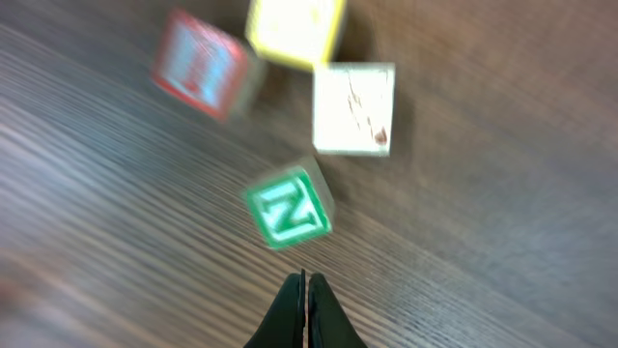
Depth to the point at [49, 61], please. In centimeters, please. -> 16.4 centimeters.
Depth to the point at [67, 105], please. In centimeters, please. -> 16.9 centimeters.
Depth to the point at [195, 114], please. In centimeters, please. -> 16.0 centimeters.
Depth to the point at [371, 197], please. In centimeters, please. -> 15.8 centimeters.
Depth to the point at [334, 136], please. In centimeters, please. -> 12.3 centimeters.
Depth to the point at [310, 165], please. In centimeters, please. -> 15.7 centimeters.
